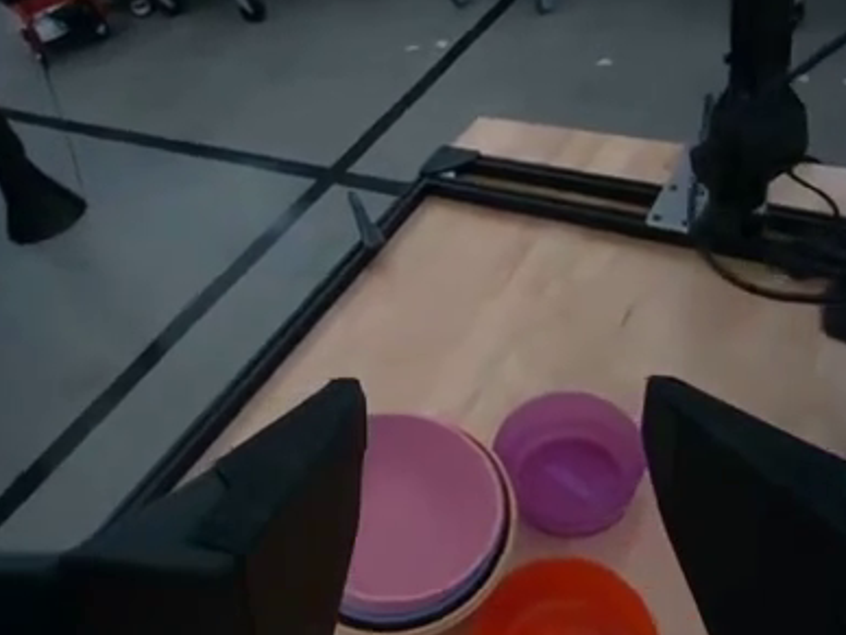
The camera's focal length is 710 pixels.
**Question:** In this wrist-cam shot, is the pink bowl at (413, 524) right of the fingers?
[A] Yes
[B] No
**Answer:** B

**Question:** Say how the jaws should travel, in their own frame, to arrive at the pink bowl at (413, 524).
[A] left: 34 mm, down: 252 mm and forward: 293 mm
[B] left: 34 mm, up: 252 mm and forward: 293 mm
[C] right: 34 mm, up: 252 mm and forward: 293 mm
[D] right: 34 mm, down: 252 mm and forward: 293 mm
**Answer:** A

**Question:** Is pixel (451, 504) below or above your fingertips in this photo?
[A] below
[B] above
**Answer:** A

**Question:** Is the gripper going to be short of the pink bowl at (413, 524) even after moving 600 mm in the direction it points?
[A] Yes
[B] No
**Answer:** B

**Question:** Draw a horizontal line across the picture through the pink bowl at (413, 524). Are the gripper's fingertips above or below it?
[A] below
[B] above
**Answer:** B

